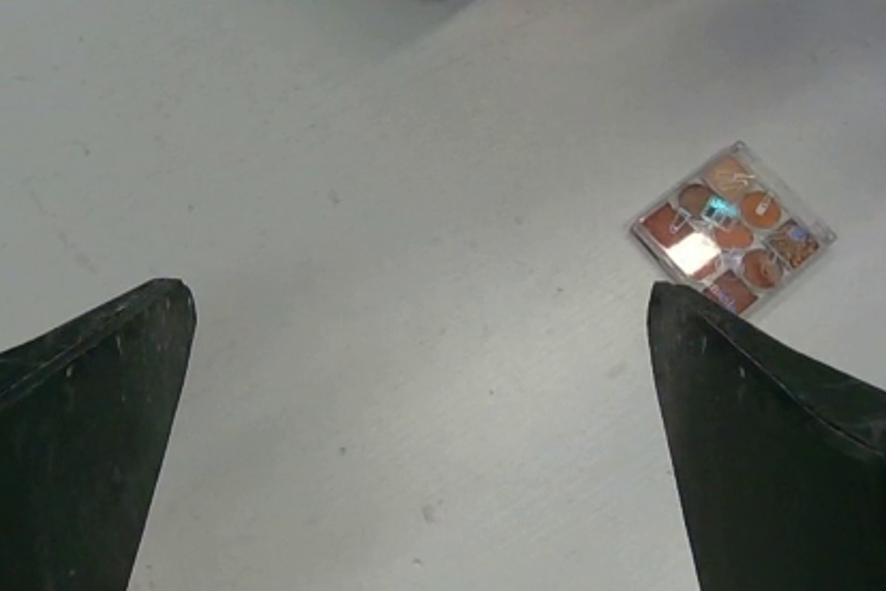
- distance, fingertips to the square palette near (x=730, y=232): 28.2 cm
